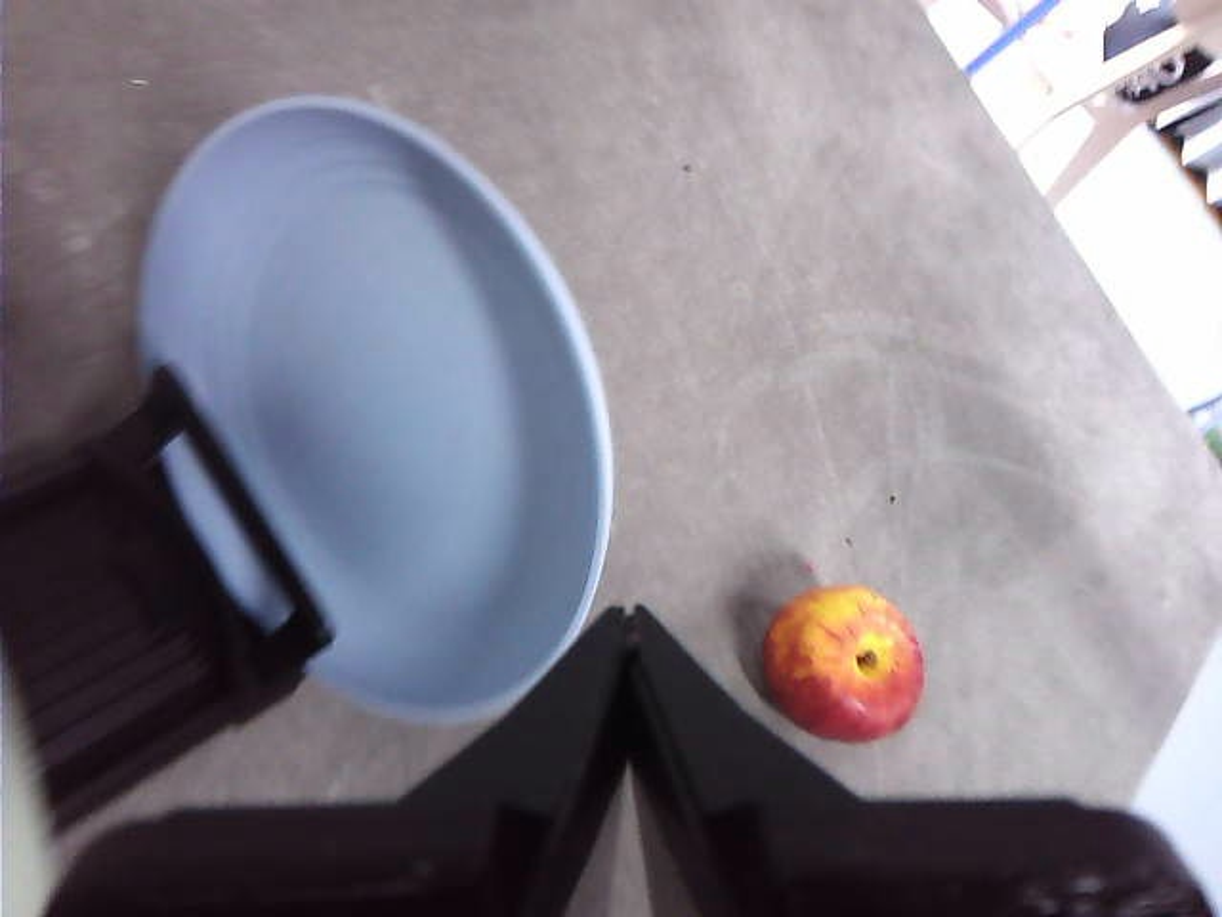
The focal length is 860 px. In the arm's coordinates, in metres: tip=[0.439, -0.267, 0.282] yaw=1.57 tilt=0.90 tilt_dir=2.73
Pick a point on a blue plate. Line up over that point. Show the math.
Blue plate: pixel (371, 329)
Where the gripper would land: (318, 799)
Gap right in the picture ~ -0.022 m, after correcting for the viewing angle (in raw pixels, the point is right of the landing spot)
Gap up in the picture ~ 0.143 m
Picture right, in the arm's axes = (cos(yaw), sin(yaw)) = (cos(1.57), sin(1.57)) = (0.001, 1.000)
Picture up, in the arm's axes = (-sin(yaw), cos(yaw)) = (-1.000, 0.001)
Move = gap right * picture right + gap up * picture up = -0.022 * (0.001, 1.000) + 0.143 * (-1.000, 0.001) = (-0.143, -0.022) m
New position = tip + move = (0.439, -0.267) + (-0.143, -0.022) = (0.296, -0.289) m
Length of the move = sqrt((-0.143)**2 + (-0.022)**2) = 0.145 m
Lined up to begin with (within 0.02 m)? 0.145 >= 0.02, so no
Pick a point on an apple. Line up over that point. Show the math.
Apple: pixel (842, 650)
Where the gripper would land: (318, 799)
Gap right in the picture ~ 0.214 m
Gap up in the picture ~ 0.066 m
Picture right, in the arm's axes = (cos(yaw), sin(yaw)) = (cos(1.57), sin(1.57)) = (0.001, 1.000)
Picture up, in the arm's axes = (-sin(yaw), cos(yaw)) = (-1.000, 0.001)
Move = gap right * picture right + gap up * picture up = 0.214 * (0.001, 1.000) + 0.066 * (-1.000, 0.001) = (-0.066, 0.214) m
New position = tip + move = (0.439, -0.267) + (-0.066, 0.214) = (0.373, -0.053) m
Length of the move = sqrt((-0.066)**2 + 0.214**2) = 0.224 m
Lined up to begin with (within 0.02 m)? 0.224 >= 0.02, so no
